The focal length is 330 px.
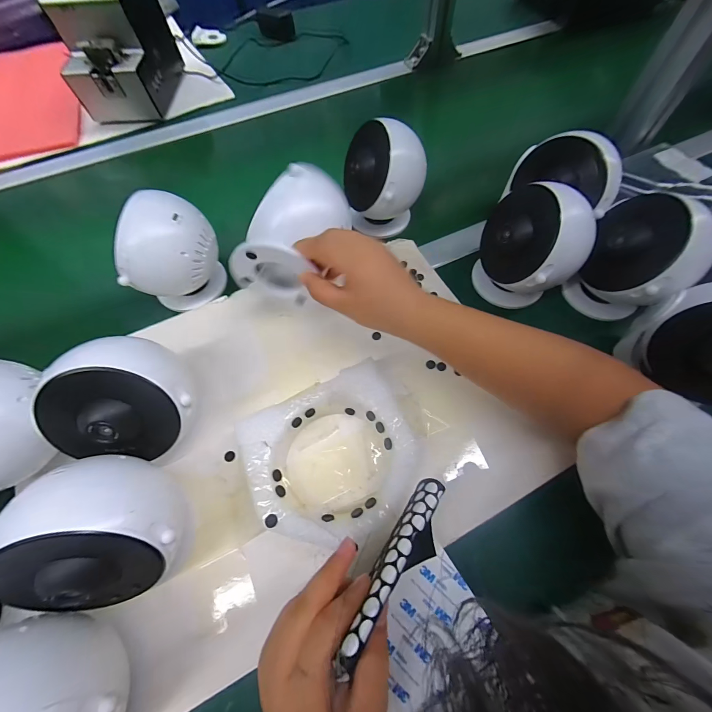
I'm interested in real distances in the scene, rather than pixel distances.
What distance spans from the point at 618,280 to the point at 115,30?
80.5 centimetres

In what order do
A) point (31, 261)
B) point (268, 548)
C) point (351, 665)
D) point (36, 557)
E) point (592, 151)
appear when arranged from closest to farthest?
point (351, 665), point (36, 557), point (268, 548), point (592, 151), point (31, 261)

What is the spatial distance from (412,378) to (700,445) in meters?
0.218

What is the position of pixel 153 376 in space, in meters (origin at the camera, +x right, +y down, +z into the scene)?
(-0.158, 0.016, 0.260)

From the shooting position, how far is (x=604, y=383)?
26.3 cm

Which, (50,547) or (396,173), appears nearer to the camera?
(50,547)

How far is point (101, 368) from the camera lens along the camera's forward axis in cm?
24.6

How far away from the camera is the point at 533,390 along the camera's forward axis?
296 millimetres

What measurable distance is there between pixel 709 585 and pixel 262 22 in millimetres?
1076

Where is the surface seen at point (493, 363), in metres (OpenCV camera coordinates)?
(0.125, 0.006, 0.299)

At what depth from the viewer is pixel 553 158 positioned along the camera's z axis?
34.8cm

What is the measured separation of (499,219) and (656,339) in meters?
0.187

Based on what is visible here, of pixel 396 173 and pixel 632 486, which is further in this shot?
pixel 396 173

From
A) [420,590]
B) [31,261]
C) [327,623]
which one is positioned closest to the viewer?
[327,623]

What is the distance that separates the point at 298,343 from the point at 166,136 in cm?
50.8

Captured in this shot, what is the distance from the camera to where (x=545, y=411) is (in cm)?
29.4

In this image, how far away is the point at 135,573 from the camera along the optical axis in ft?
0.808

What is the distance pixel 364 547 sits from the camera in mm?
261

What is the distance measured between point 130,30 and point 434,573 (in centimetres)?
84.8

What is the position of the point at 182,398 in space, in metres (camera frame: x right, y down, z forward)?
(-0.141, 0.034, 0.271)

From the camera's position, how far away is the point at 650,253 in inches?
12.13

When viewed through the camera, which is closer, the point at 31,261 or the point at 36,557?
the point at 36,557

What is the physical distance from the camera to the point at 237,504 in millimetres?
308
